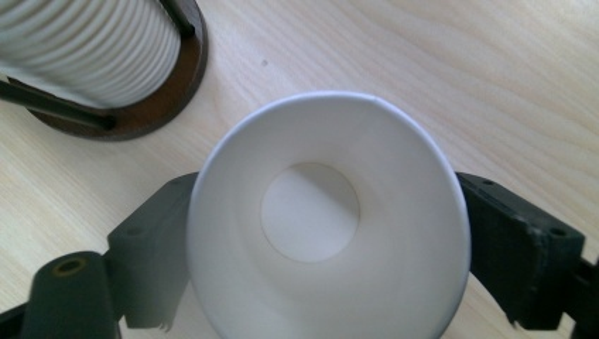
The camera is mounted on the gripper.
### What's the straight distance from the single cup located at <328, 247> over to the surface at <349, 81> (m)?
0.093 m.

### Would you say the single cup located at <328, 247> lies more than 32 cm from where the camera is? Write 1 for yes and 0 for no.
0

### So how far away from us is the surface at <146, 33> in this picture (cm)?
13.0 cm.

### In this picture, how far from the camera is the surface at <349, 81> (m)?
0.174 m.

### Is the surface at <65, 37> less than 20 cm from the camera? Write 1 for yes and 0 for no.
1

